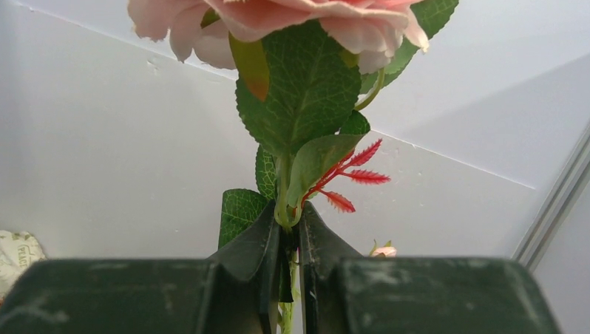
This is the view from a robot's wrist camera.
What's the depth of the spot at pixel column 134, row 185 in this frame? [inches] 26.5
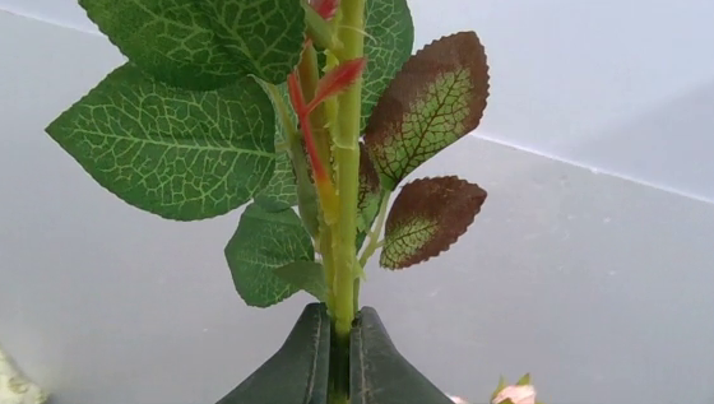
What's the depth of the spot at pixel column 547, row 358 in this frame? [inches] 26.8
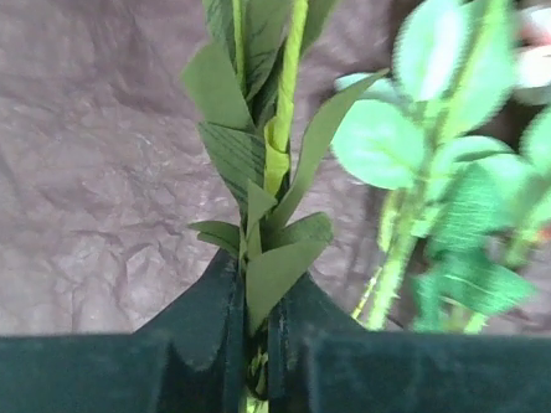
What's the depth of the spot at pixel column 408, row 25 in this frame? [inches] 7.3
